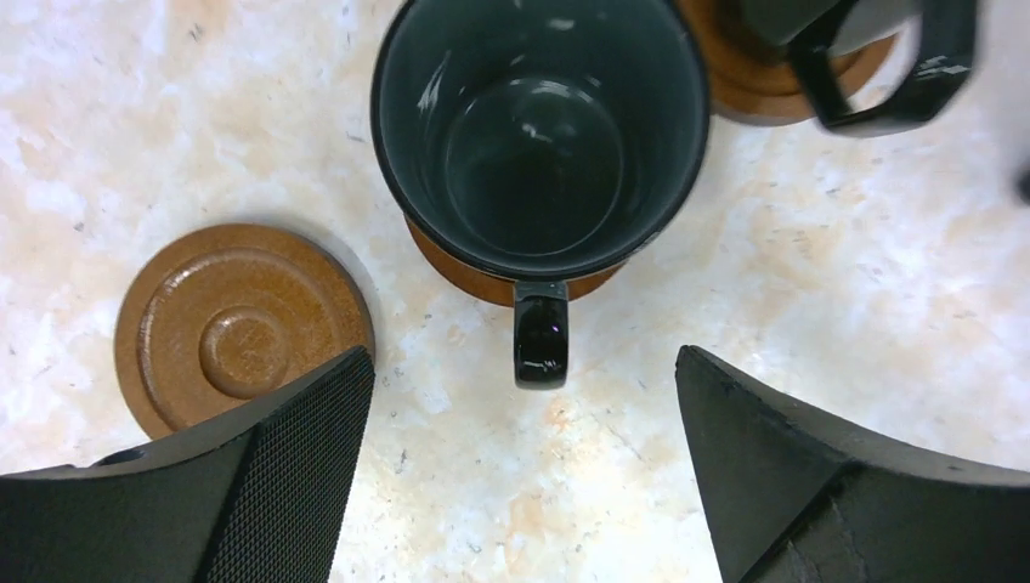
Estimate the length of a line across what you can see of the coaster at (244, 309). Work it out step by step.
Real size ≈ 10.6 cm
Edges: (115, 360), (342, 267)
Apparent size = √((342 − 115)² + (360 − 267)²) = 245 px
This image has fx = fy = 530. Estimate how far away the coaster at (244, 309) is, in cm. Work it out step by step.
Depth = focal length × real size / apparent size = 530 × 10.6 / 245 = 22.9 cm
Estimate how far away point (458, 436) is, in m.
0.24
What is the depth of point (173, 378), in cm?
22.4
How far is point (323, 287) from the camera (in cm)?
22.1
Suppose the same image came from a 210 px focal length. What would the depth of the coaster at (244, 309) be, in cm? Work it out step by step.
Depth = focal length × real size / apparent size = 210 × 10.6 / 245 = 9.1 cm
